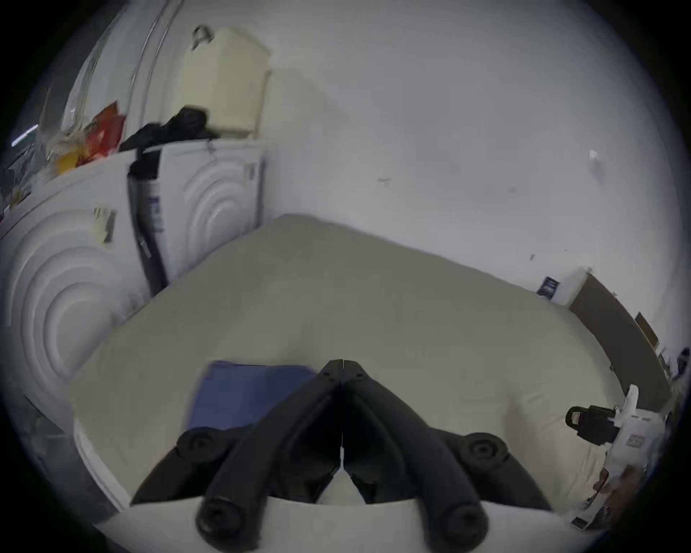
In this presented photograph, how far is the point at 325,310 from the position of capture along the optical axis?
0.48 metres

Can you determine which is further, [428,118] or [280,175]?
[280,175]

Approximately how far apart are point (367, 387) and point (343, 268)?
57.9cm

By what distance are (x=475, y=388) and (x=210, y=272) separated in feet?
2.36

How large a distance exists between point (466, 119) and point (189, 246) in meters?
1.26

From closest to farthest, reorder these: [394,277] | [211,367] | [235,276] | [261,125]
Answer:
1. [211,367]
2. [235,276]
3. [394,277]
4. [261,125]

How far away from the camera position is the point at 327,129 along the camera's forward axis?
0.81 meters

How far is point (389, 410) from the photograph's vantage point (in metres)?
0.07

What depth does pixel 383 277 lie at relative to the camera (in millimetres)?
671

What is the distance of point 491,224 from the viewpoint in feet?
2.87

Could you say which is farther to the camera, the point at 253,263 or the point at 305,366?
the point at 253,263

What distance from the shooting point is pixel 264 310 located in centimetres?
42.9

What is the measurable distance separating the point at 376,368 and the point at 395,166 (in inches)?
33.87

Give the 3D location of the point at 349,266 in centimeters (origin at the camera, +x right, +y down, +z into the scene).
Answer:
(1.1, -3.5, 67.3)

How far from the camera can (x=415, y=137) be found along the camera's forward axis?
755mm

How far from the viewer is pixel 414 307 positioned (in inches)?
22.12

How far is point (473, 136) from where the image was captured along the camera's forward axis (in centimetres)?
68.2

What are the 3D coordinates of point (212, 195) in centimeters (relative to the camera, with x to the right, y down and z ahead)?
(-48.3, -29.8, 60.1)

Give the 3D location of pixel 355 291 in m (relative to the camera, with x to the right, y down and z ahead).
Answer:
(0.025, 0.038, 0.567)

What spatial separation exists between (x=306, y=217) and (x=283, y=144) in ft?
1.36

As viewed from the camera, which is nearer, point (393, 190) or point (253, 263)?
point (253, 263)

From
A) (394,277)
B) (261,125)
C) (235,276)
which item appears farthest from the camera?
(261,125)

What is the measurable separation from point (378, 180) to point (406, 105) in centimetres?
39.8
